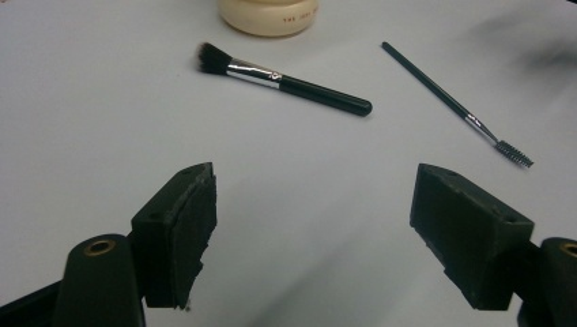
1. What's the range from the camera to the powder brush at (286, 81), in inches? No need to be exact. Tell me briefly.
The powder brush at (286, 81) sits 9 inches from the camera.
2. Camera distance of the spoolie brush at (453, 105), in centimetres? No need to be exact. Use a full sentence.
The distance between the lens and the spoolie brush at (453, 105) is 25 centimetres.
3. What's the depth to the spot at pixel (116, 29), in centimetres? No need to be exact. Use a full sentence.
The distance from the camera to the spot at pixel (116, 29) is 28 centimetres.
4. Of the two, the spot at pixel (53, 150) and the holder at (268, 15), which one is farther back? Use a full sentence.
Between the holder at (268, 15) and the spot at pixel (53, 150), the one that lies farther from the camera is the holder at (268, 15).
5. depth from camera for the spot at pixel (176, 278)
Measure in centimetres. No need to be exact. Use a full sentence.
Along the camera's viewing axis, the spot at pixel (176, 278) is 7 centimetres out.
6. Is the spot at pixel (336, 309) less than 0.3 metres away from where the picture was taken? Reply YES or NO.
YES
